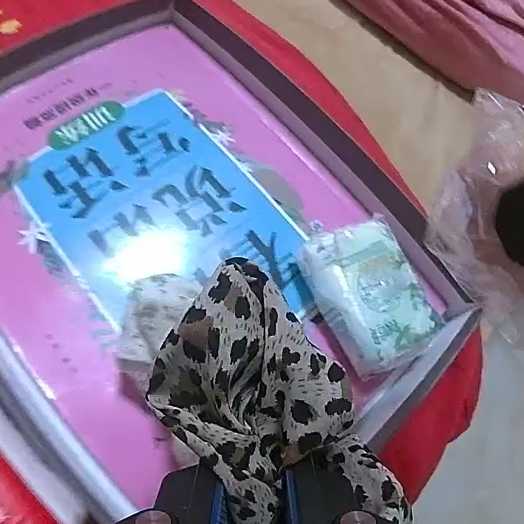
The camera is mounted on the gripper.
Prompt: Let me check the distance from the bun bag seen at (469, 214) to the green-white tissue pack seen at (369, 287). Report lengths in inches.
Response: Approx. 5.3 inches

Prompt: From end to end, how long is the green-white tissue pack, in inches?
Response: Approx. 3.1 inches

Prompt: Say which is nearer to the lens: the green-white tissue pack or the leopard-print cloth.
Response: The leopard-print cloth

